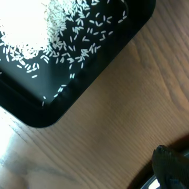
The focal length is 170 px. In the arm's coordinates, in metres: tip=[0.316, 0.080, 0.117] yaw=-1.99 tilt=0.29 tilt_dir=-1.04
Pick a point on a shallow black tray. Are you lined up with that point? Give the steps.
Shallow black tray: pixel (46, 115)
Going straight down, the gripper lands at: (56, 103)
Gap right in the image ≈ -0.012 m
Gap up in the image ≈ -0.014 m
Image right, in the arm's axes = (cos(yaw), sin(yaw)) = (cos(-1.99), sin(-1.99)) = (-0.407, -0.913)
Image up, in the arm's axes = (-sin(yaw), cos(yaw)) = (0.913, -0.407)
Move = gap right × image right + gap up × image up = -0.012 × (-0.407, -0.913) + (-0.014) × (0.913, -0.407) = (-0.008, 0.017) m
New position = tip + move = (0.316, 0.080) + (-0.008, 0.017) = (0.308, 0.097) m
Distance to move = √((-0.008)² + 0.017²) = 0.019 m
Lined up (within 0.02 m)? 0.019 < 0.02, so yes
